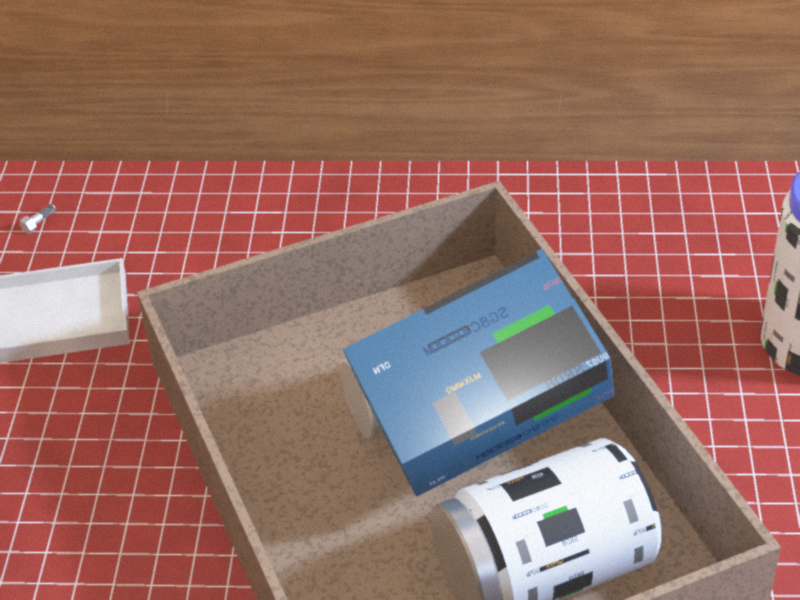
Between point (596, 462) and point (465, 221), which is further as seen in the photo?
point (465, 221)

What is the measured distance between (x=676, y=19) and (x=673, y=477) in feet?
1.57

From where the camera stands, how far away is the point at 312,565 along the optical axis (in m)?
1.05

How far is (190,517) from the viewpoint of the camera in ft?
3.57

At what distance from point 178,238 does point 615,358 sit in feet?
1.35

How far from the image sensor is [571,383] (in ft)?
3.29

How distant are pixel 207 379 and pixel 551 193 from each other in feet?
1.15

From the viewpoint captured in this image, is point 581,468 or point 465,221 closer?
point 581,468

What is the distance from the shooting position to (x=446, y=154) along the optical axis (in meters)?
1.48

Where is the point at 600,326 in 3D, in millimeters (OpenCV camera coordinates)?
(144, 19, 1108)

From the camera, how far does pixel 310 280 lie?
1.21m

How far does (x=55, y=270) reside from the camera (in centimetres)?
126.2

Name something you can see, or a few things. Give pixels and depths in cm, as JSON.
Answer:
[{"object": "jar", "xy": [548, 527], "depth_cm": 96.4}, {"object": "bolt", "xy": [35, 219], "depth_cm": 131.9}]

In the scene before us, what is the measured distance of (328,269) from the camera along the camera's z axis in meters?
1.21

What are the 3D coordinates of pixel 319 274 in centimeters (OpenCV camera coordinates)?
(-6.3, -2.0, 120.6)

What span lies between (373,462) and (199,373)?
165mm

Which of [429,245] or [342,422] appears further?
[429,245]

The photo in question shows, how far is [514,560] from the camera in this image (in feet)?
3.14
